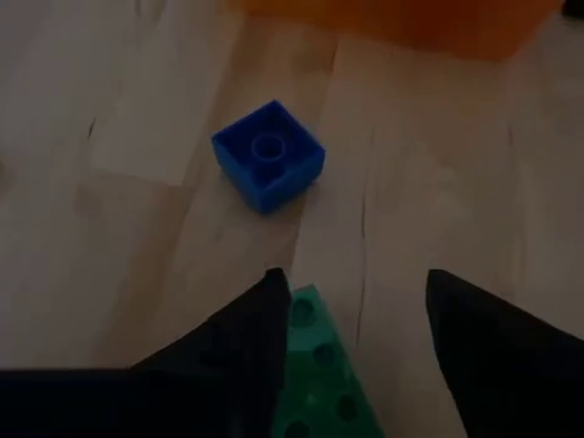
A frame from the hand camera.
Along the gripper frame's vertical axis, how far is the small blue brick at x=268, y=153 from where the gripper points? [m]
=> 0.027 m up
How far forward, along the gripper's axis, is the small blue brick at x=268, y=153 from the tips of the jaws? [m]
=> 0.062 m
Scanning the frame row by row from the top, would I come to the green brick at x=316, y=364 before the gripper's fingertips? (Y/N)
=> N
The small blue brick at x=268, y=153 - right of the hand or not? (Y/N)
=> N
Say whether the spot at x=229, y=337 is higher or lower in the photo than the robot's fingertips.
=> lower
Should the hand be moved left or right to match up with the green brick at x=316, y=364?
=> left
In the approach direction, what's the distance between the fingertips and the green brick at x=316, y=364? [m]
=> 0.010 m
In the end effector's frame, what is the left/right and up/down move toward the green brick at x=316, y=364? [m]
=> 0.013 m left and 0.034 m down
